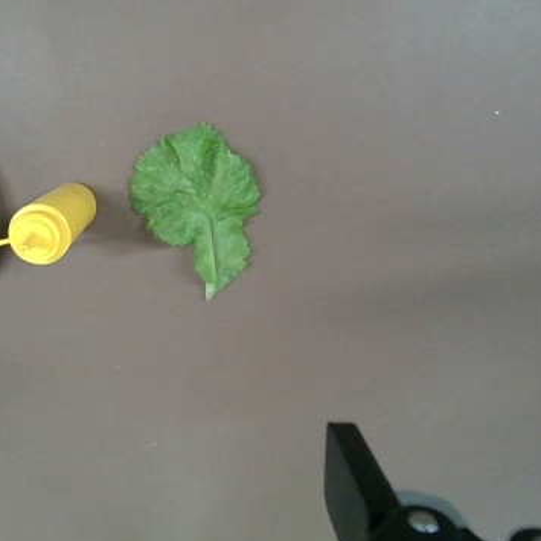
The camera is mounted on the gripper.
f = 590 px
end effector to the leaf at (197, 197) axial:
411 millimetres
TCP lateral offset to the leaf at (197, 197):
right 15 millimetres
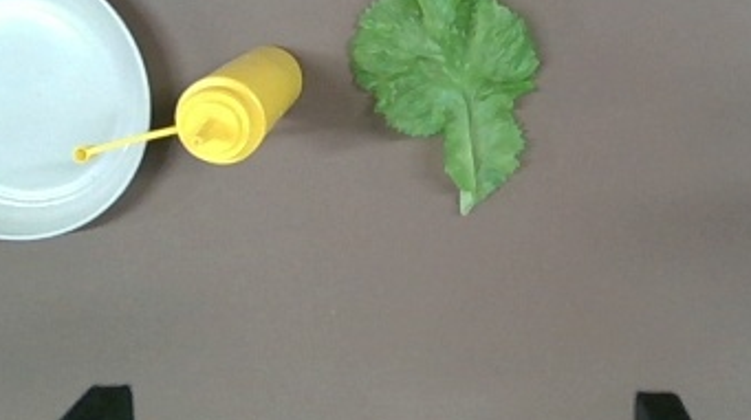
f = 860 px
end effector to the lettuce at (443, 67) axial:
411 millimetres
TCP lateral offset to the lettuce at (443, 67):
right 12 millimetres
